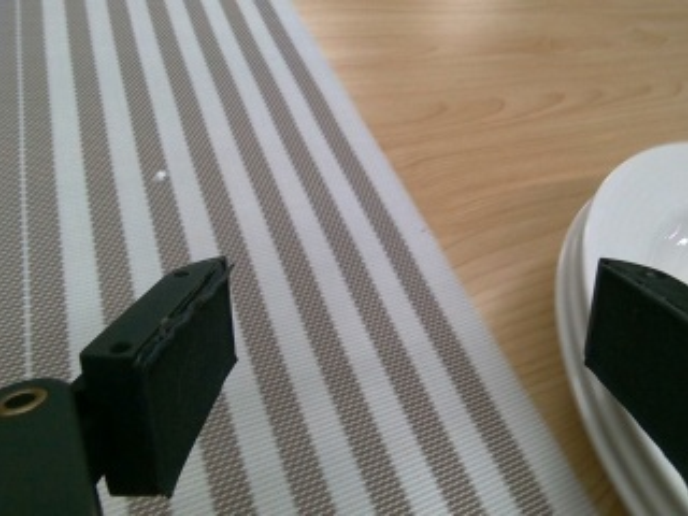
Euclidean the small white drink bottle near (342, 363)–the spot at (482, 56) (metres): Not in this picture.
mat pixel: (130, 162)
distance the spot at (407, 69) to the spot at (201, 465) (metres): 0.25
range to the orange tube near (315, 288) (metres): Can't see any orange tube.
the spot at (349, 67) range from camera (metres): 0.29
